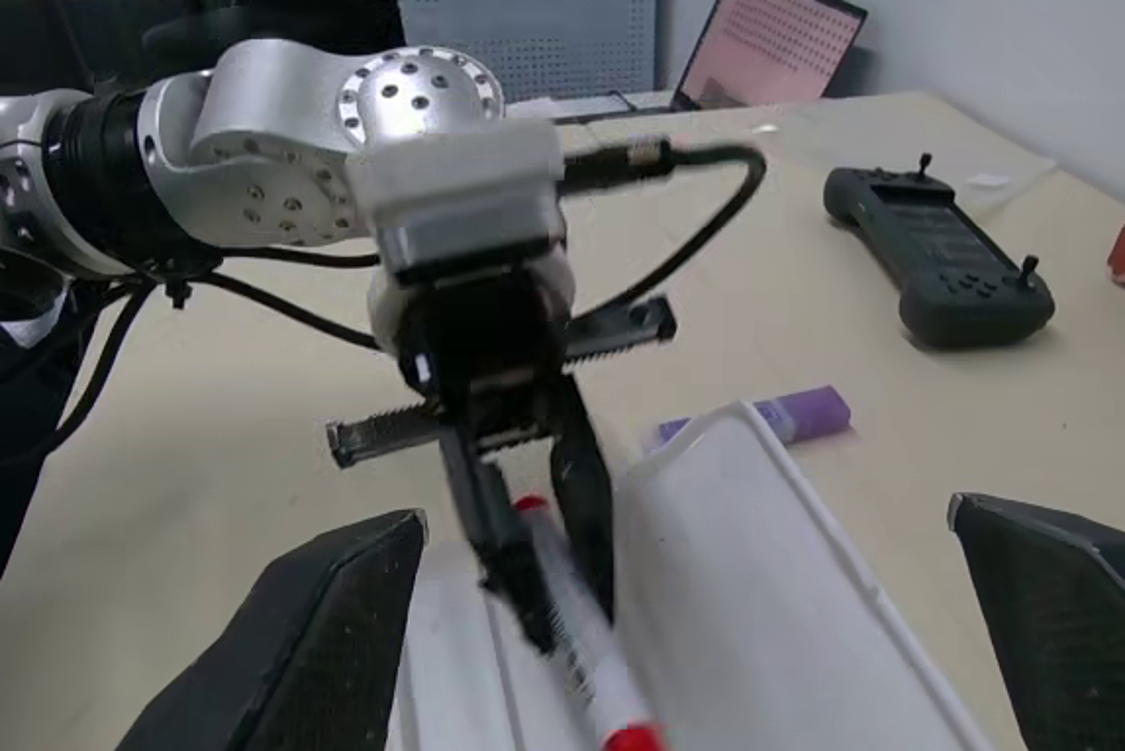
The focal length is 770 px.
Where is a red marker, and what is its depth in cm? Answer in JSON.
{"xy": [598, 681], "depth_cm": 21.2}
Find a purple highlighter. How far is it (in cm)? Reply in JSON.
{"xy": [804, 416], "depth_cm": 40.3}
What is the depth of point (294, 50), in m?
0.266
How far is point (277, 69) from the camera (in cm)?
26.1
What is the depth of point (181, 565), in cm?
34.1
